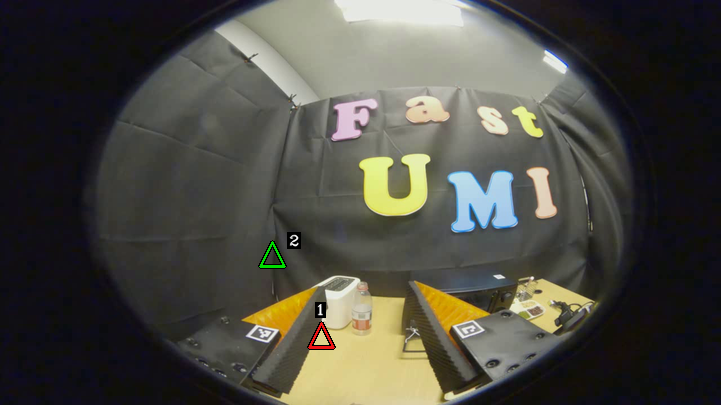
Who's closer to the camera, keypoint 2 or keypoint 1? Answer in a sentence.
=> Keypoint 2 and keypoint 1 differ in depth, and the closer of them is keypoint 1.
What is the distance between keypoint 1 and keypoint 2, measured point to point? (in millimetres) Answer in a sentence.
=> Going straight from keypoint 1 to keypoint 2 covers 566 mm.
